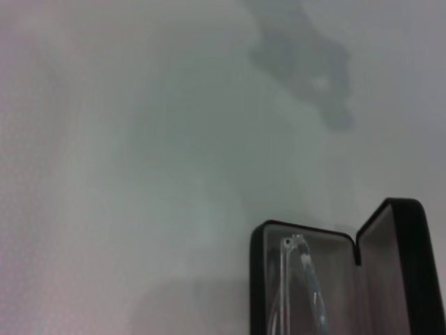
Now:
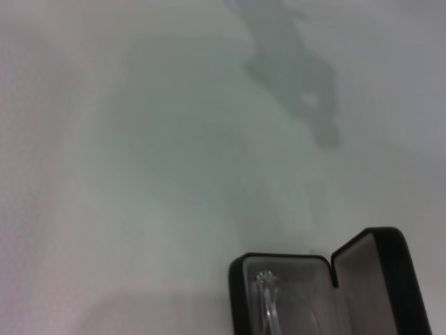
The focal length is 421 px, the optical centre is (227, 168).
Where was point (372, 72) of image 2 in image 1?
[381, 37]
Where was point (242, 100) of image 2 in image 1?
[242, 79]
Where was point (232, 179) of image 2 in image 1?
[235, 160]
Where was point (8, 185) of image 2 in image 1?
[13, 182]
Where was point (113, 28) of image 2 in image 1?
[106, 19]
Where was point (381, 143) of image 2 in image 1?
[393, 110]
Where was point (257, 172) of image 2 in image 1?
[261, 151]
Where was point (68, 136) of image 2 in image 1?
[68, 130]
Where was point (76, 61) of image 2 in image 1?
[71, 56]
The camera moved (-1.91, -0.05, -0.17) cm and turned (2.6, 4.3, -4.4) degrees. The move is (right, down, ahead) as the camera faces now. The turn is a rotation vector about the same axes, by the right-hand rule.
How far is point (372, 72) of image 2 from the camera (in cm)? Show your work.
Match in image 1: (381, 37)
Lens distortion: small
With the camera's turn undone = (381, 37) rotated by (-2.6, -4.3, 4.4) degrees = (353, 71)
Disparity in x = 353 − 372 = -19 px
Pixels from centre = 353 − 227 = 126 px
Depth = (focal length × move right − pixels from centre × move ahead) / disparity = (421 × (-1.91) − 126 × (-0.17)) / (-19) = (-804.11 − (-21.42)) / (-19) = -782.69 / (-19) = 41.2 cm
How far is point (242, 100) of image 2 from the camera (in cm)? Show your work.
Match in image 1: (242, 79)
Lens distortion: small
With the camera's turn undone = (242, 79) rotated by (-2.6, -4.3, 4.4) degrees = (216, 99)
Disparity in x = 216 − 242 = -26 px
Pixels from centre = 216 − 227 = -11 px
Depth = (focal length × move right − pixels from centre × move ahead) / disparity = (421 × (-1.91) − (-11) × (-0.17)) / (-26) = (-804.11 − 1.87) / (-26) = -805.98 / (-26) = 31.0 cm
